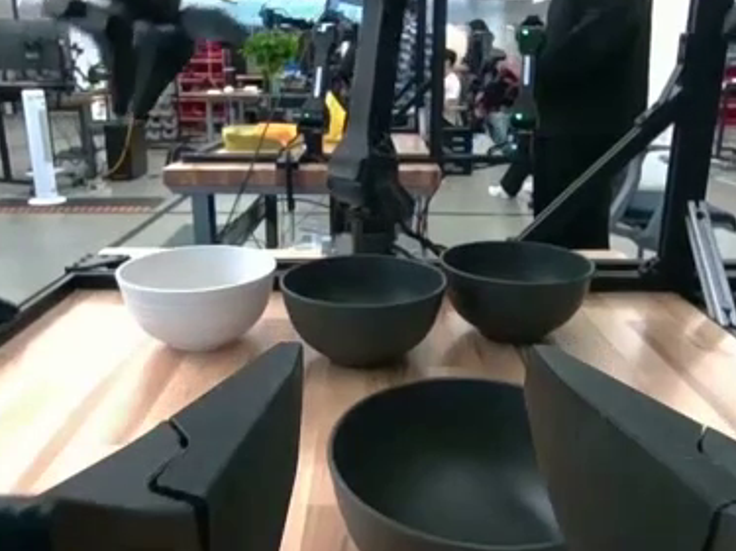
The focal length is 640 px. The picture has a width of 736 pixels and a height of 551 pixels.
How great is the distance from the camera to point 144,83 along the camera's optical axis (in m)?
0.547

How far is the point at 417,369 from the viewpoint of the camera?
573 millimetres

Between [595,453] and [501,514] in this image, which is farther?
[501,514]

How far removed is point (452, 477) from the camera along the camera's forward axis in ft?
1.266

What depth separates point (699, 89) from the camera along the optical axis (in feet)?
2.299

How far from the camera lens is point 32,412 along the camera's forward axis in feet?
1.646

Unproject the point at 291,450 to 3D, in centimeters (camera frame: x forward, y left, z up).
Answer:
(9.6, 1.1, -2.6)

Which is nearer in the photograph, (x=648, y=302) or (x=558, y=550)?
(x=558, y=550)

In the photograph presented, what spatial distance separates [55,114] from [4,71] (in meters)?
0.550

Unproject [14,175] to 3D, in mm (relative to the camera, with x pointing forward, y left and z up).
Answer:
(5253, 2946, 836)

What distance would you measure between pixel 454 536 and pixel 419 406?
0.076 metres

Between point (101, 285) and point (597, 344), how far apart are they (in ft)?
1.908

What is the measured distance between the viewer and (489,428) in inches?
15.66

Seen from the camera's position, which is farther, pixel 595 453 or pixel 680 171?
pixel 680 171

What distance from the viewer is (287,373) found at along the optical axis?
9.3cm

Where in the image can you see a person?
[597, 44]

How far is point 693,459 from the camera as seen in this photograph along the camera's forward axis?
0.217ft

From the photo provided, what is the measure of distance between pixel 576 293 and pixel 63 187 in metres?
5.353
